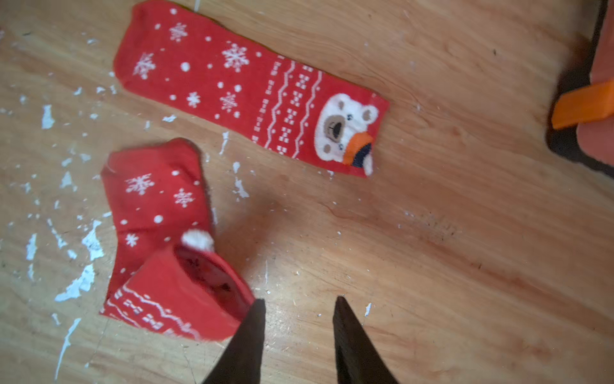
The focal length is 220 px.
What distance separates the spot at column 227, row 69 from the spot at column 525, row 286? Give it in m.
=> 0.358
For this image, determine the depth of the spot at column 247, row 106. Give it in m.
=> 0.197
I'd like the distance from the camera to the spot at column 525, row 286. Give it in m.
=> 0.221
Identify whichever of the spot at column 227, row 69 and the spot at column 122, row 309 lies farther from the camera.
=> spot at column 227, row 69
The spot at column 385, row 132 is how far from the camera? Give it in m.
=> 0.216
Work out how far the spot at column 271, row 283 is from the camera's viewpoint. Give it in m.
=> 0.200
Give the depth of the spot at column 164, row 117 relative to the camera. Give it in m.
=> 0.198
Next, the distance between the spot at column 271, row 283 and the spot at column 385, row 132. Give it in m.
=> 0.176
